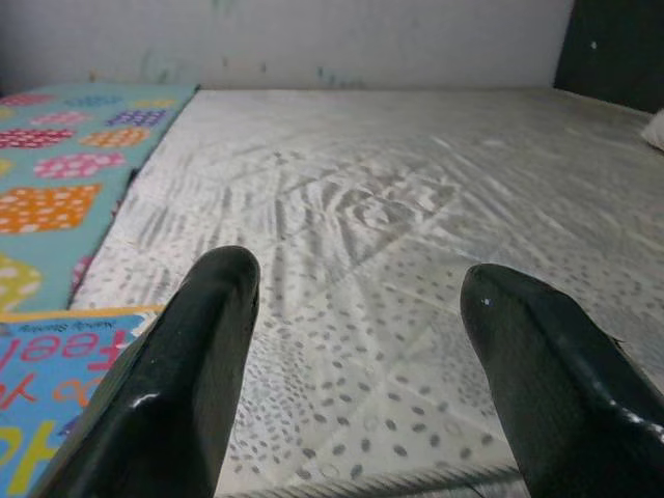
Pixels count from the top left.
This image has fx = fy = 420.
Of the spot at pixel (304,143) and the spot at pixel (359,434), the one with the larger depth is the spot at pixel (304,143).
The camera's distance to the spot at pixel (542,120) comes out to 1.066 m.
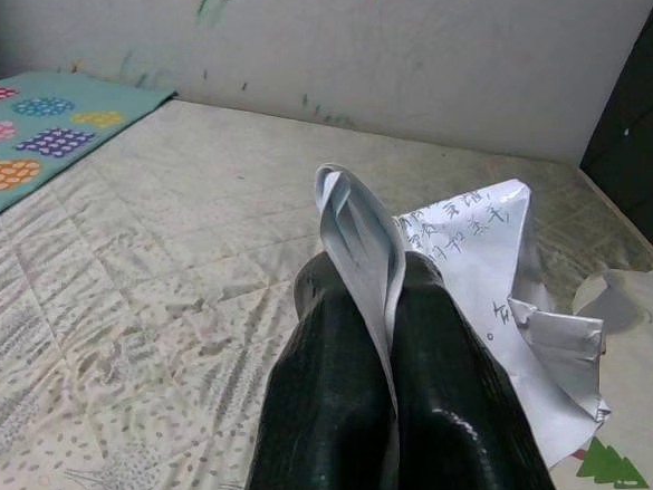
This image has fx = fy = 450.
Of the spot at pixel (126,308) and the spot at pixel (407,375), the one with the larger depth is the spot at pixel (126,308).
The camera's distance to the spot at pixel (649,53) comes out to 1.096 m.
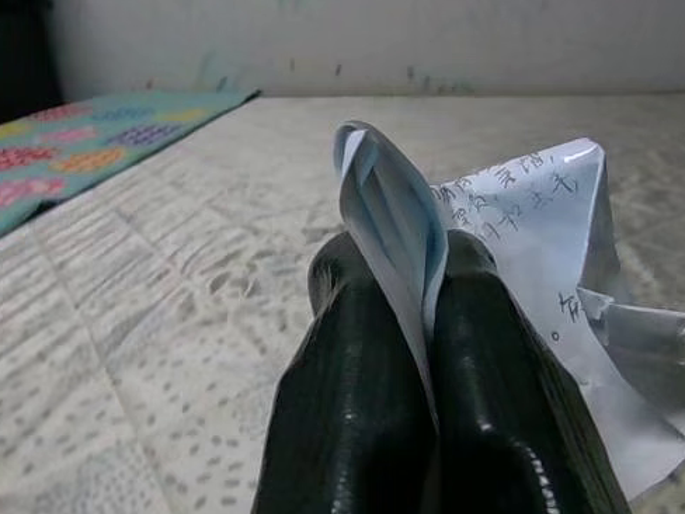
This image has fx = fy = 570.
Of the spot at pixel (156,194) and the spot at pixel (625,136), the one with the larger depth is the spot at pixel (625,136).
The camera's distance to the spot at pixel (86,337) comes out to 0.469 m.
